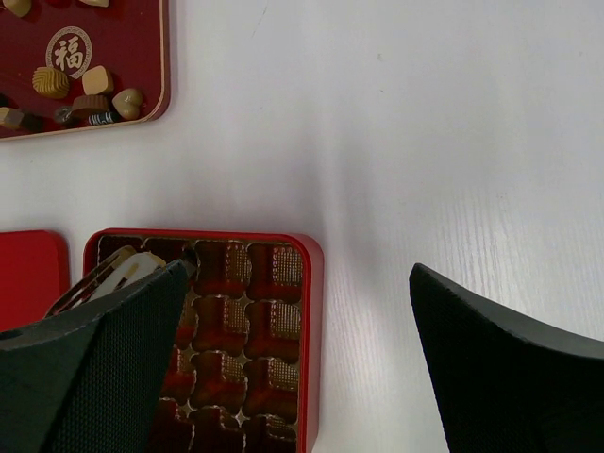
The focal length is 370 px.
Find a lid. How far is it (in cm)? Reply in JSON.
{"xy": [34, 263], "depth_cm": 36.1}
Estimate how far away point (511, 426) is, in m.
0.078
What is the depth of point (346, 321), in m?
0.300
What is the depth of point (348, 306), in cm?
30.0
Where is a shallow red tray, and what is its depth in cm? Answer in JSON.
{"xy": [123, 37], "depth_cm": 35.0}
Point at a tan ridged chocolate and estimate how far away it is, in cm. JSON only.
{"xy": [51, 82], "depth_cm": 34.8}
